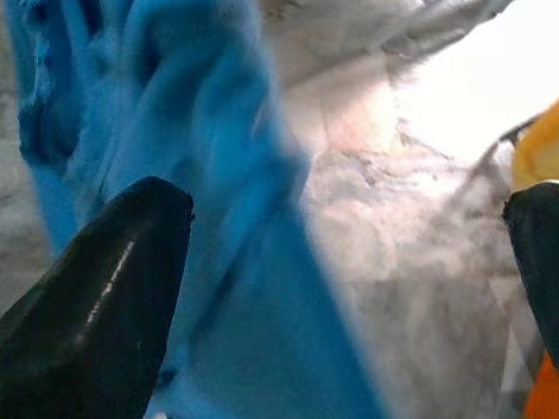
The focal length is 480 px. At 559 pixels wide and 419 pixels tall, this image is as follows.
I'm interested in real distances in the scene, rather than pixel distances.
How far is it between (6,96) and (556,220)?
956 mm

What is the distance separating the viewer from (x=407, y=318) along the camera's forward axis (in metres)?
0.944

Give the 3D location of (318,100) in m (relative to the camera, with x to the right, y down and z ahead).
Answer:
(0.087, -0.243, 1.056)

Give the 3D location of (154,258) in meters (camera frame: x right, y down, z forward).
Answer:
(-0.020, 0.008, 0.081)

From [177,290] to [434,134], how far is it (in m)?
1.149

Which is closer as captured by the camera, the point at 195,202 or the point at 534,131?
the point at 195,202

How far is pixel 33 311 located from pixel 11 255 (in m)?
0.814

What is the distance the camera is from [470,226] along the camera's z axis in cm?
108.5

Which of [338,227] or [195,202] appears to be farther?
[338,227]

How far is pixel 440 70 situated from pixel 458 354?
73.2 cm

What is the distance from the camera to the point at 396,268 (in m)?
0.975

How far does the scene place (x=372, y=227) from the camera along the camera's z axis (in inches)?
38.92

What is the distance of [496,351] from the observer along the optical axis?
987 millimetres

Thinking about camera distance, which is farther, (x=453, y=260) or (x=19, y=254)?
(x=453, y=260)

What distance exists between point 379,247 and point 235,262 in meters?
0.899

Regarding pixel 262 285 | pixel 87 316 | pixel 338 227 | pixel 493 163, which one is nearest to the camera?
pixel 87 316

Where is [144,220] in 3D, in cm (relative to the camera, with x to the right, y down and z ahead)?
(-2.1, 0.2, 7.9)

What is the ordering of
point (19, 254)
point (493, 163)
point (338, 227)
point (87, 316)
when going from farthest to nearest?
point (493, 163) → point (338, 227) → point (19, 254) → point (87, 316)

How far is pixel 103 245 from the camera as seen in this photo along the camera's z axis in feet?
0.236

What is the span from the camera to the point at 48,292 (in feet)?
0.215

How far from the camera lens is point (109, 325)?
6.6 cm

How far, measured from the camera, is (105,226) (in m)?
0.076

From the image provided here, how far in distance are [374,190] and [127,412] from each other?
38.56 inches
